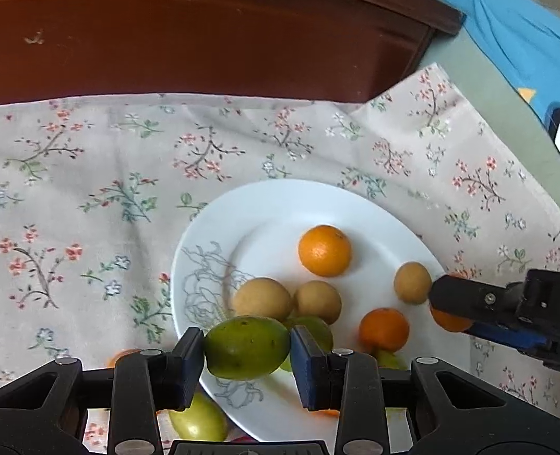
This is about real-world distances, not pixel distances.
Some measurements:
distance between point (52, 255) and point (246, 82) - 23.1 cm
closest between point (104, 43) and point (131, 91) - point (104, 43)
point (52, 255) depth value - 19.8 cm
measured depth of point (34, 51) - 22.8 cm
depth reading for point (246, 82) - 34.1 cm
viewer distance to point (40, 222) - 20.9 cm
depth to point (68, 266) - 19.8 cm
